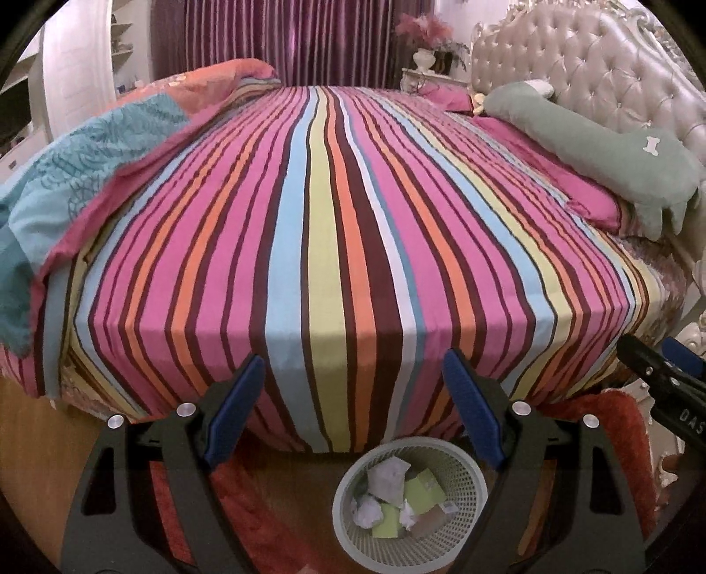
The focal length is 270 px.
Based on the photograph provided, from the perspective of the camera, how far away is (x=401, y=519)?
1.244 ft

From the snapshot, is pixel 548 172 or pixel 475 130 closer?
pixel 548 172

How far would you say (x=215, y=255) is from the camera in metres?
0.26

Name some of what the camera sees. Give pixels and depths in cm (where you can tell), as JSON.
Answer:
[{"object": "tufted headboard", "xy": [595, 57]}, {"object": "bed", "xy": [344, 212], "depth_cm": 32.2}, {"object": "white mesh waste basket", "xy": [353, 537]}]

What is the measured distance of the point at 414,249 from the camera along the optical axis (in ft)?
0.93

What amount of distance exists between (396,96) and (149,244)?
4.320 feet

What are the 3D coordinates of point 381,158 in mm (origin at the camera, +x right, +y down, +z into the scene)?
(50, -230, 447)

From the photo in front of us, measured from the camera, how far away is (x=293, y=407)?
0.898 feet

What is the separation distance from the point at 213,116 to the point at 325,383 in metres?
0.76

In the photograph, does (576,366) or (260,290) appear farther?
(576,366)

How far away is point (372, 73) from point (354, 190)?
2740 millimetres

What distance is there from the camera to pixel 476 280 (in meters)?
0.26

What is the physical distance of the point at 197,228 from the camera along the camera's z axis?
0.963 ft

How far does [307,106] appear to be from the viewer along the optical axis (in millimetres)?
764

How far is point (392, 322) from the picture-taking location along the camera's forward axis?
0.767ft

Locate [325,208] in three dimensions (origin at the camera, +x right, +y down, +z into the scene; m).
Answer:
(-0.034, -0.097, 0.326)

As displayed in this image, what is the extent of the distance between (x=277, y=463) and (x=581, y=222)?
2.802 feet

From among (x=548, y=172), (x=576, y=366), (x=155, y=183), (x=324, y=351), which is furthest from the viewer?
(x=548, y=172)
